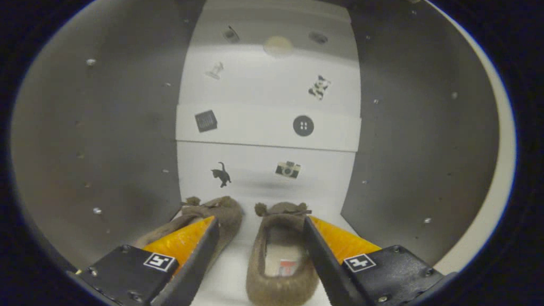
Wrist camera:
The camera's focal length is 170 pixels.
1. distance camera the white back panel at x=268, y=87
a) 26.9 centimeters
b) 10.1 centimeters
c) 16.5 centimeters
a) 26.9 centimeters
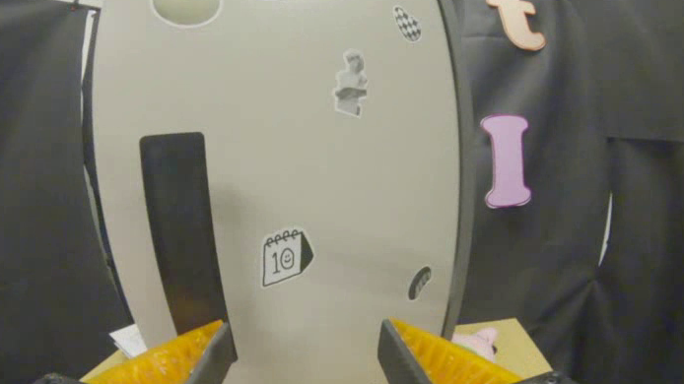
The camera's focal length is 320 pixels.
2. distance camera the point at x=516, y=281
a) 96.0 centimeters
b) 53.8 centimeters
a) 96.0 centimeters
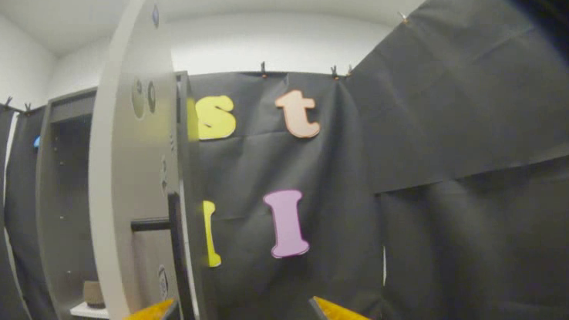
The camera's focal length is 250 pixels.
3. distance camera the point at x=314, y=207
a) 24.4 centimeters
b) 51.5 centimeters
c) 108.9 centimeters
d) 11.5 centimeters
c) 108.9 centimeters
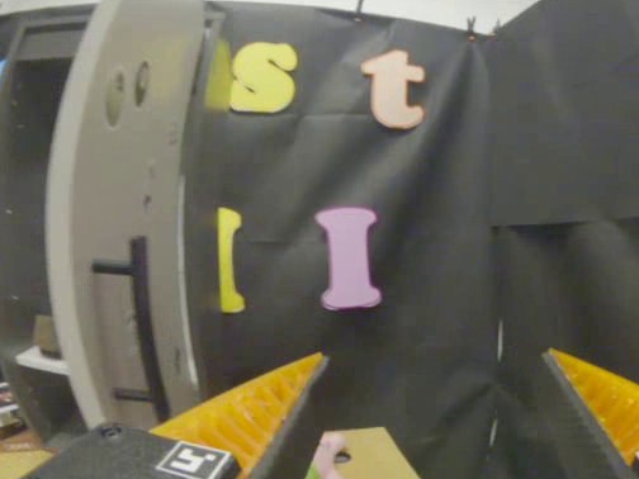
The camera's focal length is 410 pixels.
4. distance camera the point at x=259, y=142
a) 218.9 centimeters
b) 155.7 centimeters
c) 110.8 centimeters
c) 110.8 centimeters
